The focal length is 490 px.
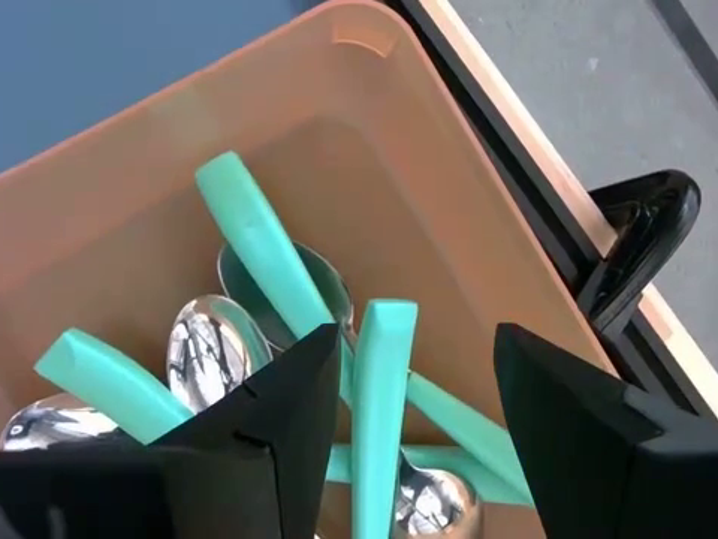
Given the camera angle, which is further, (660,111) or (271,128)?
(660,111)

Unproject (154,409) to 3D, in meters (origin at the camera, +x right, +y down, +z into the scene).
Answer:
(-0.069, 0.048, 0.169)

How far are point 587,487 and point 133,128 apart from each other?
0.138 m

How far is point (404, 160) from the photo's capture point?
19.6 centimetres

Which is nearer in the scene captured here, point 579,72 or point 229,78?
point 229,78

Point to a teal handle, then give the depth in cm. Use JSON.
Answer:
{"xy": [382, 404], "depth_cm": 17.3}

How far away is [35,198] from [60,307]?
0.192 ft

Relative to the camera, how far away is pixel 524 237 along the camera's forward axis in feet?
0.491

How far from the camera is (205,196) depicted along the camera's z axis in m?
0.179

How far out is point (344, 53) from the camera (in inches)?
6.41

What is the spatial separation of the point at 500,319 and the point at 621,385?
12.8cm

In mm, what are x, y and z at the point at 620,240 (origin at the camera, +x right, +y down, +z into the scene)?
(113, -13, 203)

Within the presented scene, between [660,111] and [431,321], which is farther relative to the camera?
[660,111]

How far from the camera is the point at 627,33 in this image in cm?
120.6

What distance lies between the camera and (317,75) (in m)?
0.173

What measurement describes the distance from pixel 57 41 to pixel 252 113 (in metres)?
0.094

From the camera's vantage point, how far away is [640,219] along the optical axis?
0.200 metres

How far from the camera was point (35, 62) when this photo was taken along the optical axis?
0.195 m
